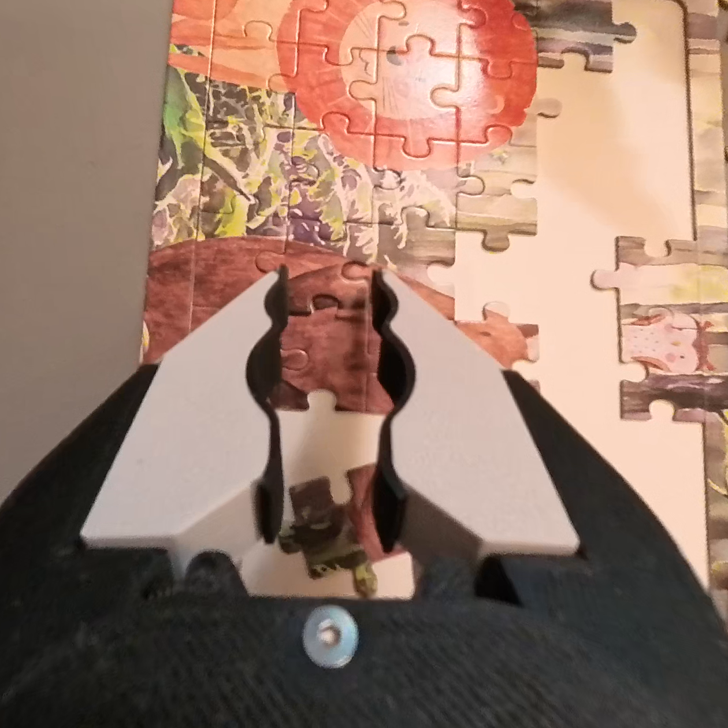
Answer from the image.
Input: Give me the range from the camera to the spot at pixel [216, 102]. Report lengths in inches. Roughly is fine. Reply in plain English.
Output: The camera sees the spot at pixel [216, 102] at a depth of 6 inches.
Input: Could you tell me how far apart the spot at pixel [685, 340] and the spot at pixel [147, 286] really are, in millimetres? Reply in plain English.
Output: The estimated distance from the spot at pixel [147, 286] to the spot at pixel [685, 340] is 199 millimetres.
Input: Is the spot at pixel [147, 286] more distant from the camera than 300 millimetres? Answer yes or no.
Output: No.
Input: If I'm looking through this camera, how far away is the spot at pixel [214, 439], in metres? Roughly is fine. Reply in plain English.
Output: Looking through the camera, the spot at pixel [214, 439] is about 0.08 metres away.
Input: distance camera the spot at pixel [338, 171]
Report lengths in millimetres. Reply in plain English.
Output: Looking through the camera, the spot at pixel [338, 171] is about 167 millimetres away.
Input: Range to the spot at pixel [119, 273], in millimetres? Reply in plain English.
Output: The distance from the camera to the spot at pixel [119, 273] is 156 millimetres.
